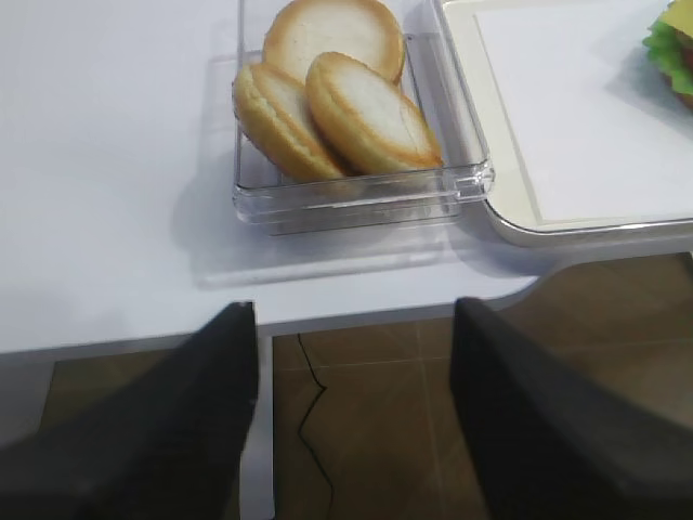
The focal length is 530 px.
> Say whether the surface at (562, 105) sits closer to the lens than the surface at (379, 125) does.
No.
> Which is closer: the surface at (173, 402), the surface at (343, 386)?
The surface at (173, 402) is nearer.
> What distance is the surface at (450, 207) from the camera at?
Depth: 30 centimetres.
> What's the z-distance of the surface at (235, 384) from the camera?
Approximately 10 centimetres.
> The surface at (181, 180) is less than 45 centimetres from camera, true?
Yes.
